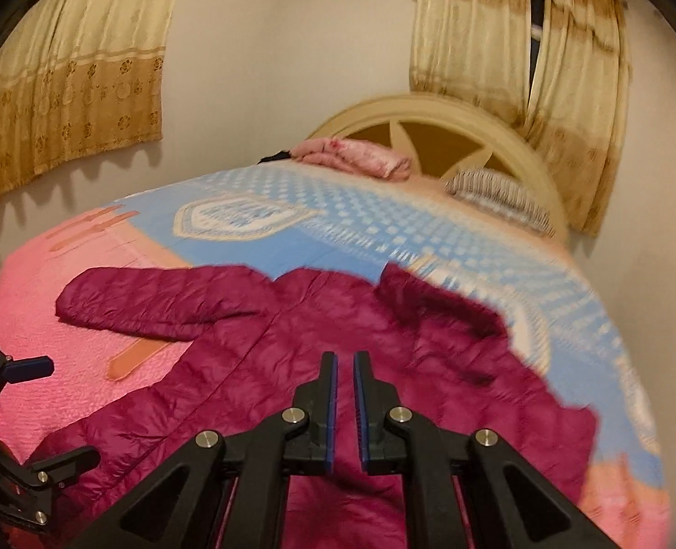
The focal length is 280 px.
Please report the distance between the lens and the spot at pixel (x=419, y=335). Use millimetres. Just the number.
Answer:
364
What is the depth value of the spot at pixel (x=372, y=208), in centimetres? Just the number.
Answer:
85.0
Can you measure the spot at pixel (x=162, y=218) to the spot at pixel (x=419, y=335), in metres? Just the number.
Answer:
0.641
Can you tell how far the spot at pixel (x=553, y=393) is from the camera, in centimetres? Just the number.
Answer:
27.2
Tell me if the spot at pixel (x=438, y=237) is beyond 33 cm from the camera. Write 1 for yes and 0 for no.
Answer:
1
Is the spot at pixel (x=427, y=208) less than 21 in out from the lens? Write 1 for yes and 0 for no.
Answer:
0
